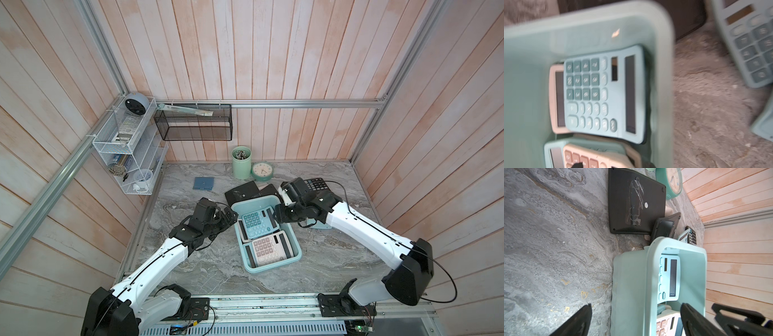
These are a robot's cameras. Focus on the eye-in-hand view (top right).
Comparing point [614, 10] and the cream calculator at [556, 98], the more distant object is the cream calculator at [556, 98].
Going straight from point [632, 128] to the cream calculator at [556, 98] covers 13.5 centimetres.
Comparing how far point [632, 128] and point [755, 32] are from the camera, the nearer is point [632, 128].
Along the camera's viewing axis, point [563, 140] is 20.0 centimetres out.
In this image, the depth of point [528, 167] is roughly 17.0 centimetres.
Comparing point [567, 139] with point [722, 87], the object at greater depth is point [722, 87].
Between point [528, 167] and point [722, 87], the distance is 32.4 centimetres.
